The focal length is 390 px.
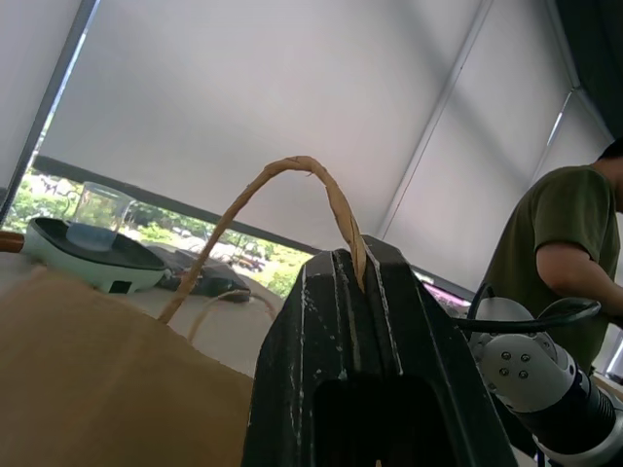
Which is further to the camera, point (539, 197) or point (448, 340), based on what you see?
point (539, 197)

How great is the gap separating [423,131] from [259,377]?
1578 mm

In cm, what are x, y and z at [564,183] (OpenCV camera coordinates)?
(60.9, -12.0, 92.3)

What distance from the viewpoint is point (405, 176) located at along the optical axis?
153.6 centimetres

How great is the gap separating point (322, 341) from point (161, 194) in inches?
37.17

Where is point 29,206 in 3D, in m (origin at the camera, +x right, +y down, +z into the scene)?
(-0.571, -0.052, 0.753)

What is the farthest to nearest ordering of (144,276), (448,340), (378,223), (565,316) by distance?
1. (378,223)
2. (144,276)
3. (565,316)
4. (448,340)

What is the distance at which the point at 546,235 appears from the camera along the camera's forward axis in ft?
2.869

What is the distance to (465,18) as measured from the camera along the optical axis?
4.805 feet

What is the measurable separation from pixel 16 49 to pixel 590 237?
1.222 meters

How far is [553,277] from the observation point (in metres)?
0.849

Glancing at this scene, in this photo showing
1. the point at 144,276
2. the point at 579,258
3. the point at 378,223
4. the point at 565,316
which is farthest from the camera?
the point at 378,223

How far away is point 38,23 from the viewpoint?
0.668m

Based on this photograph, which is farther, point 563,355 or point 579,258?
point 579,258

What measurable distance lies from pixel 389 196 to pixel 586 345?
81.7cm

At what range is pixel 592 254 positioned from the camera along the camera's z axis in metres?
0.846

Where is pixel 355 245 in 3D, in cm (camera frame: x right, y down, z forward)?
(0.9, 0.3, 8.2)

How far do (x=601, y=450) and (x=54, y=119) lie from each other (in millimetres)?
939

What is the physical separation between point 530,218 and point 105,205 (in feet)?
3.101

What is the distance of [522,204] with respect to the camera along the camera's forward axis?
996 mm

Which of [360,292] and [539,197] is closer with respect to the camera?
[360,292]

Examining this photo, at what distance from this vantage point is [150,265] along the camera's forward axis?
631 millimetres

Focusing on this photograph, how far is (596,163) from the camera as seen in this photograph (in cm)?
103.5
